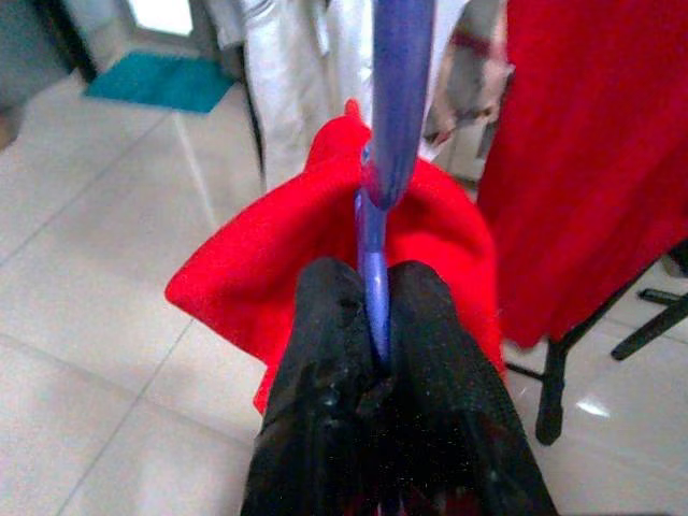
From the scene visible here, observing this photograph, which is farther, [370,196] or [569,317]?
[569,317]

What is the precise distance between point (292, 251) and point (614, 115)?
0.498m

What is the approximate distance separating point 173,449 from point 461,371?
918mm

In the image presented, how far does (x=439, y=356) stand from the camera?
0.063 meters

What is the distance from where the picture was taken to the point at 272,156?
56.8 centimetres

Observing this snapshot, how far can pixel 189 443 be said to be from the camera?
836mm

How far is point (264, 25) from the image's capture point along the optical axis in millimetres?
465

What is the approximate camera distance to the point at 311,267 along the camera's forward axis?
0.275 feet

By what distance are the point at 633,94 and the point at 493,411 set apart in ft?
1.697

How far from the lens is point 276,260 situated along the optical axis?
4.35 inches

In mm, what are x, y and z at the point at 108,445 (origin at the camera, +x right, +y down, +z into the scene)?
(-456, 375, 838)

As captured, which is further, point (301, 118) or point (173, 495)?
point (173, 495)

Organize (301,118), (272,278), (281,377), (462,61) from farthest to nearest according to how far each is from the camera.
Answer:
(301,118) → (462,61) → (272,278) → (281,377)

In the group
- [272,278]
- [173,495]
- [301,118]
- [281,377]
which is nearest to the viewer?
[281,377]

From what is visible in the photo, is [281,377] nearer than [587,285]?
Yes

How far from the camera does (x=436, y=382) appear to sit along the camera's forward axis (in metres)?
0.060

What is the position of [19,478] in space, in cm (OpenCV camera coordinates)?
(-60.3, 42.3, 81.2)

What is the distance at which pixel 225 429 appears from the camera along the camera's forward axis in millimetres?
849

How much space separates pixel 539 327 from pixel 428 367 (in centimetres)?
75.8

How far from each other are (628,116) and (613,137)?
1.03 inches

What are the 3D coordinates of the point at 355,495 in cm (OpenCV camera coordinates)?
(0.1, 3.0, 5.4)

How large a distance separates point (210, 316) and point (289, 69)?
45.1 cm

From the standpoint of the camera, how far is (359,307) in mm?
74
